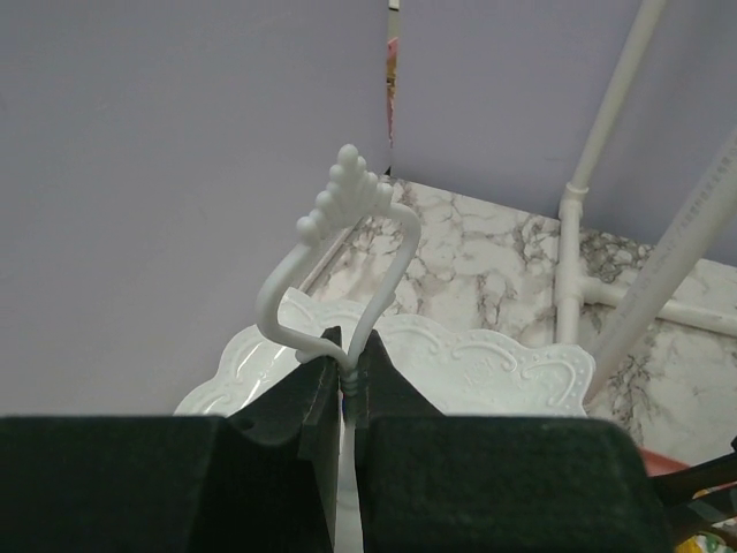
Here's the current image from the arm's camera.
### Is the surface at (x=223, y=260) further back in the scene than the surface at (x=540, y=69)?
No

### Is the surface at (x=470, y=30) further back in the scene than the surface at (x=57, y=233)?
Yes

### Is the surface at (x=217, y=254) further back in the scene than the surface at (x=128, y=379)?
Yes

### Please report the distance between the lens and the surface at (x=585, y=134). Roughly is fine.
63 cm

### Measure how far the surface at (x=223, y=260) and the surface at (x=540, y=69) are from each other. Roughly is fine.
49 cm

